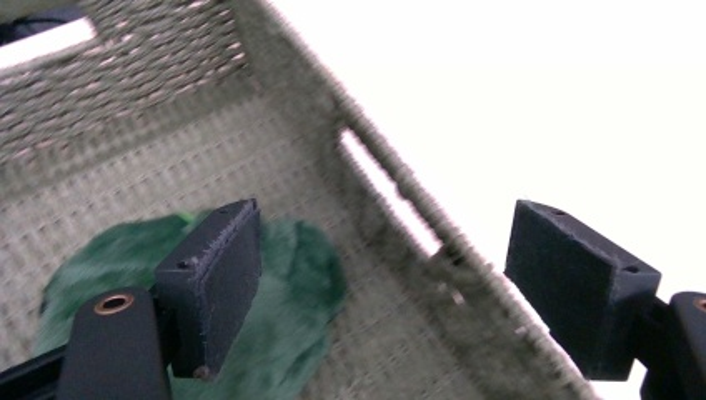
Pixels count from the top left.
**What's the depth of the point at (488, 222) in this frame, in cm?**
27.2 centimetres.

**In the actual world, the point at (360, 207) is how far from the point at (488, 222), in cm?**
10.6 centimetres.

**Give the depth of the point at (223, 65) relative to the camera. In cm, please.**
29.5 centimetres.

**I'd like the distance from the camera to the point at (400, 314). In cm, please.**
23.4 centimetres.

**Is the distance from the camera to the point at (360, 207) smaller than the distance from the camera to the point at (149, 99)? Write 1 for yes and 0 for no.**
1

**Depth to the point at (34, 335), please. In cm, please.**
21.8 centimetres.

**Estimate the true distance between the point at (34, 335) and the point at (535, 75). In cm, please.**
43.2 centimetres.

